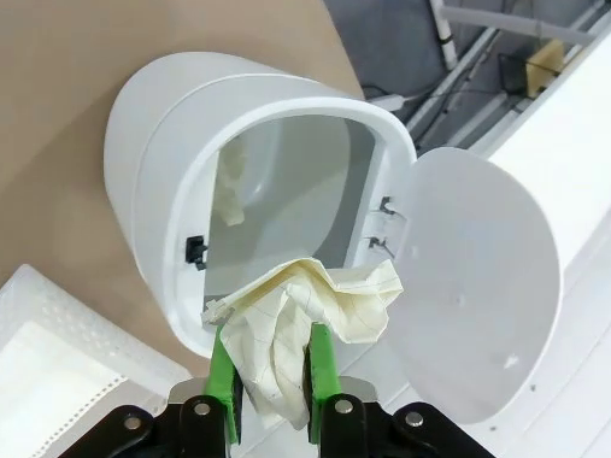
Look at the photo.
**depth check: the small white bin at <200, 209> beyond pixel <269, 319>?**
yep

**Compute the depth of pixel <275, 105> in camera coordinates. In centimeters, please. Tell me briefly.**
I'd say 15.2 cm.

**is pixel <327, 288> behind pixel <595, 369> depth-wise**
nope

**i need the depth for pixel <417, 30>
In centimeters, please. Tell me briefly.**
150.7 cm.

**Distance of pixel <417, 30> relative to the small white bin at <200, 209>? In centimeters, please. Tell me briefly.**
Roughly 160.2 cm in a straight line.

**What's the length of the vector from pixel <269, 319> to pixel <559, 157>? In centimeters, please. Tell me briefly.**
Just about 69.8 cm.

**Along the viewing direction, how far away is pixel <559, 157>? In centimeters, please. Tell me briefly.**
I'd estimate 64.6 cm.

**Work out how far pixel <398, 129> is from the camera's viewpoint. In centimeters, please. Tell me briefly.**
Pixel <398, 129> sits about 19.3 cm away.

